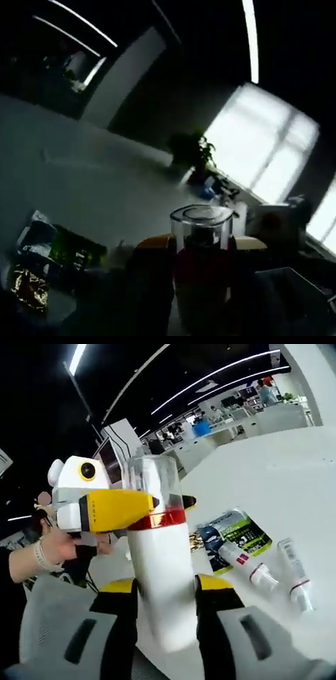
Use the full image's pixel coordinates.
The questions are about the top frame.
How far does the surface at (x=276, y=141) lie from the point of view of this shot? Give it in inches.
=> 72.8 inches
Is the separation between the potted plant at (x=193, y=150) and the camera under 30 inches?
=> No
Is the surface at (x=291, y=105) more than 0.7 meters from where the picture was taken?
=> Yes
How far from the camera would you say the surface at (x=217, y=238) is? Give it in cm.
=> 8.3 centimeters
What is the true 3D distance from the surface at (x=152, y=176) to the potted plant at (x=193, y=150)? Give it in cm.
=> 37.0 centimeters
